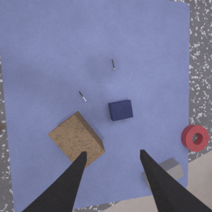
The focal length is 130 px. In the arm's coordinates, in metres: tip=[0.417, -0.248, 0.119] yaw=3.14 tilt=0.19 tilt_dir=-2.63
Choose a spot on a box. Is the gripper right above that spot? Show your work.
Box: at (78, 138)
Spot straight below the gripper: (100, 122)
Gap right in the image ≈ -0.047 m
Gap up in the image ≈ -0.014 m
Image right, in the arm's axes = (cos(yaw), sin(yaw)) = (cos(3.14), sin(3.14)) = (-1.000, 0.002)
Image up, in the arm's axes = (-sin(yaw), cos(yaw)) = (-0.002, -1.000)
Move = gap right × image right + gap up × image up = -0.047 × (-1.000, 0.002) + (-0.014) × (-0.002, -1.000) = (0.047, 0.014) m
Goal = tip + move = (0.417, -0.248) + (0.047, 0.014) = (0.464, -0.234) m
Length of the move = √(0.047² + 0.014²) = 0.049 m
Lined up (within 0.02 m)? 0.049 ≥ 0.02, so no
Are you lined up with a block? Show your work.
Block: at (120, 110)
Spot straight below the gripper: (100, 122)
Gap right in the image ≈ 0.041 m
Gap up in the image ≈ 0.031 m
Image right, in the arm's axes = (cos(yaw), sin(yaw)) = (cos(3.14), sin(3.14)) = (-1.000, 0.002)
Image up, in the arm's axes = (-sin(yaw), cos(yaw)) = (-0.002, -1.000)
Move = gap right × image right + gap up × image up = 0.041 × (-1.000, 0.002) + 0.031 × (-0.002, -1.000) = (-0.041, -0.031) m
Goal = tip + move = (0.417, -0.248) + (-0.041, -0.031) = (0.376, -0.279) m
Length of the move = √((-0.041)² + (-0.031)²) = 0.051 m
Lined up (within 0.02 m)? 0.051 ≥ 0.02, so no
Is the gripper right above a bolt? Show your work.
Bolt: at (83, 96)
Spot straight below the gripper: (100, 122)
Gap right in the image ≈ -0.039 m
Gap up in the image ≈ 0.062 m
Image right, in the arm's axes = (cos(yaw), sin(yaw)) = (cos(3.14), sin(3.14)) = (-1.000, 0.002)
Image up, in the arm's axes = (-sin(yaw), cos(yaw)) = (-0.002, -1.000)
Move = gap right × image right + gap up × image up = -0.039 × (-1.000, 0.002) + 0.062 × (-0.002, -1.000) = (0.039, -0.062) m
Goal = tip + move = (0.417, -0.248) + (0.039, -0.062) = (0.456, -0.310) m
Length of the move = √(0.039² + (-0.062)²) = 0.073 m
Lined up (within 0.02 m)? 0.073 ≥ 0.02, so no
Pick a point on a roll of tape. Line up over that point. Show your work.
Roll of tape: at (199, 139)
Spot straight below the gripper: (100, 122)
Gap right in the image ≈ 0.261 m
Gap up in the image ≈ -0.061 m
Image right, in the arm's axes = (cos(yaw), sin(yaw)) = (cos(3.14), sin(3.14)) = (-1.000, 0.002)
Image up, in the arm's axes = (-sin(yaw), cos(yaw)) = (-0.002, -1.000)
Move = gap right × image right + gap up × image up = 0.261 × (-1.000, 0.002) + (-0.061) × (-0.002, -1.000) = (-0.261, 0.062) m
Goal = tip + move = (0.417, -0.248) + (-0.261, 0.062) = (0.156, -0.186) m
Length of the move = √((-0.261)² + 0.062²) = 0.268 m
Lined up before the move (within 0.02 m)? 0.268 ≥ 0.02, so no
